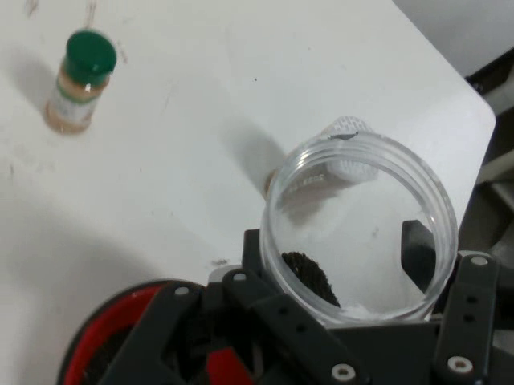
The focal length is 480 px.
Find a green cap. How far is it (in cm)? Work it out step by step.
Pixel: (90, 62)
Edge pixels: (86, 84), (94, 31)
Size in the image = sqrt((94 - 86)^2 + (84 - 31)^2) = 54 px
Real size ≈ 3.9 cm
Distance = focal length * real size / size in the image = 480 * 3.9 / 54 = 34.7 cm
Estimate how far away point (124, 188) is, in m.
0.441
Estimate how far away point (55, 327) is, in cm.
37.0
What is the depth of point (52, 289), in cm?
37.9
